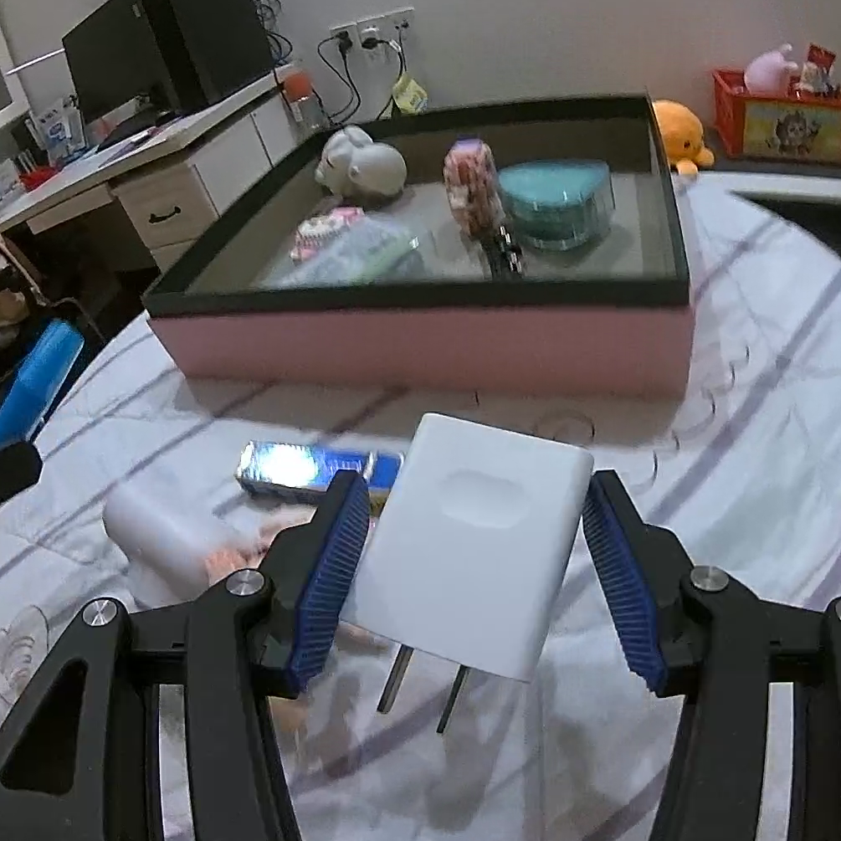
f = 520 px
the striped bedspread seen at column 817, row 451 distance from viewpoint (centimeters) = 17
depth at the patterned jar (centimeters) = 30
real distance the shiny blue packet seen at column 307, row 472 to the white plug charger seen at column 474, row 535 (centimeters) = 13
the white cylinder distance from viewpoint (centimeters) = 15
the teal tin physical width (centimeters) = 6
